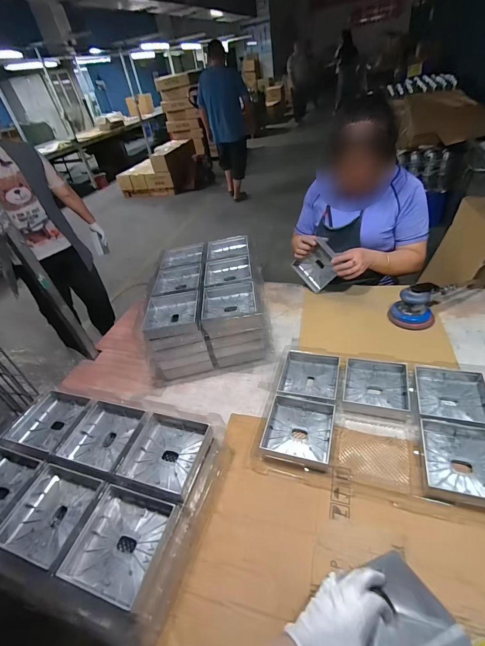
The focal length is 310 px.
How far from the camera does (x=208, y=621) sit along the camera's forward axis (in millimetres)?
473

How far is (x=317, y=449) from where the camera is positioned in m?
0.644

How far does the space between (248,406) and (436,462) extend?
1.312 ft

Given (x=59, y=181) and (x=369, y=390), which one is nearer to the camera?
(x=369, y=390)

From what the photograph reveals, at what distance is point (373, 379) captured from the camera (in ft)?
2.510

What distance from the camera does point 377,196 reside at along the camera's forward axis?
1067 mm

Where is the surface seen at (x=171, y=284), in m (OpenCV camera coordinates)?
(-0.224, -0.121, 0.987)

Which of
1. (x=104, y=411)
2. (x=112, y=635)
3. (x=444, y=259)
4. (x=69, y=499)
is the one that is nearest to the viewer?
(x=112, y=635)

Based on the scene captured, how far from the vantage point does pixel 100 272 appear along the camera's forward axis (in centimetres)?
205.5

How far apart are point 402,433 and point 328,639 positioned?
0.404 m

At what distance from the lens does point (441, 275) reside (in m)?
1.871

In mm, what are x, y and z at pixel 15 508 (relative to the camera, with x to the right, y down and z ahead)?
(-407, 331, 562)

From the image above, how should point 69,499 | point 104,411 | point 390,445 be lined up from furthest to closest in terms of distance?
point 104,411
point 390,445
point 69,499

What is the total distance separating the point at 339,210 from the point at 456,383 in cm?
73.3

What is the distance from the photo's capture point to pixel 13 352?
1340 mm

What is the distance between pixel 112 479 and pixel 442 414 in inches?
26.50

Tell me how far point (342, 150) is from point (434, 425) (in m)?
0.816

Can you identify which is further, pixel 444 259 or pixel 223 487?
pixel 444 259

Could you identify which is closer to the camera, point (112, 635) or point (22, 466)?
point (112, 635)

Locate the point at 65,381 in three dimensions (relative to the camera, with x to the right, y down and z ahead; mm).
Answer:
(-533, 177, 947)

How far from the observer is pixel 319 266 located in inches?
43.95

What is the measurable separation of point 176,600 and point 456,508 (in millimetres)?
481

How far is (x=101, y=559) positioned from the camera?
50.0 centimetres
